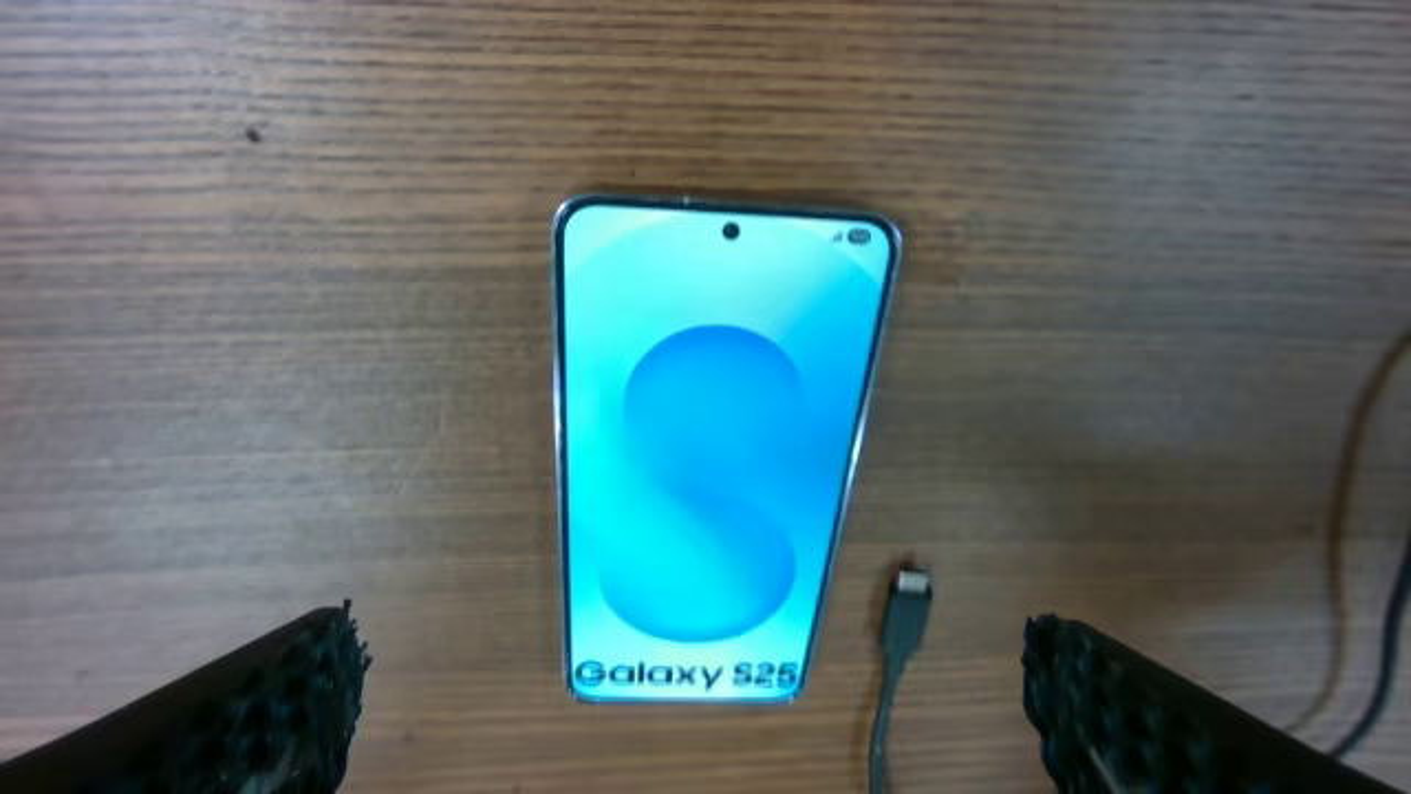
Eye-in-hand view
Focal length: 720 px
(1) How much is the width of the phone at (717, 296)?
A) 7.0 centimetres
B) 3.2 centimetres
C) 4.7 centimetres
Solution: A
